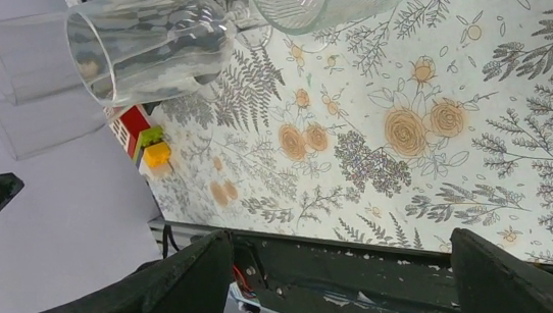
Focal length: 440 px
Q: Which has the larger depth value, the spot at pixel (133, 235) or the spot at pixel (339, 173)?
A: The spot at pixel (133, 235)
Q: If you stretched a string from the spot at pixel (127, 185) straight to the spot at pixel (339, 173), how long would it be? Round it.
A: Roughly 62 cm
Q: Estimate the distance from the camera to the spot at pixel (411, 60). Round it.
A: Roughly 31 cm
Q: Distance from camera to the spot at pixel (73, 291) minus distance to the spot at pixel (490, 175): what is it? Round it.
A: Roughly 57 cm
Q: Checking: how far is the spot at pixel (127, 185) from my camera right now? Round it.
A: Roughly 93 cm
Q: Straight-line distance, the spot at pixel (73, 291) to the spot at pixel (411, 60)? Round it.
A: Roughly 80 cm
